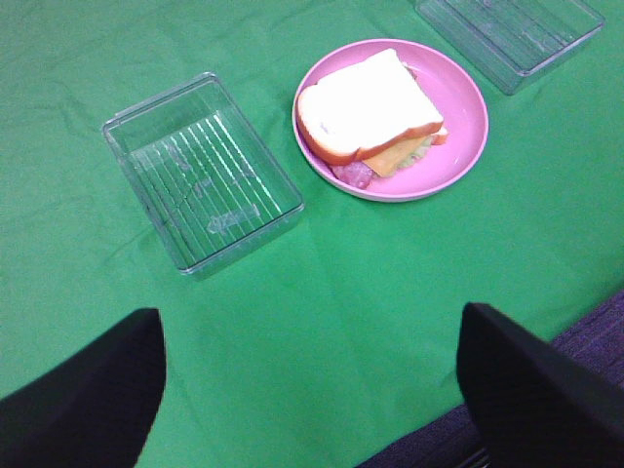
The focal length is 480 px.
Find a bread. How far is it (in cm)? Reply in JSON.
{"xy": [369, 106], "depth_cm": 49.3}
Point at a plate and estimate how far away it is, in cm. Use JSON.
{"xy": [445, 82], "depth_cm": 55.4}
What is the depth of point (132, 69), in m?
0.58
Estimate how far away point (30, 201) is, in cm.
50.8
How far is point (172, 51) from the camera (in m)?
0.59
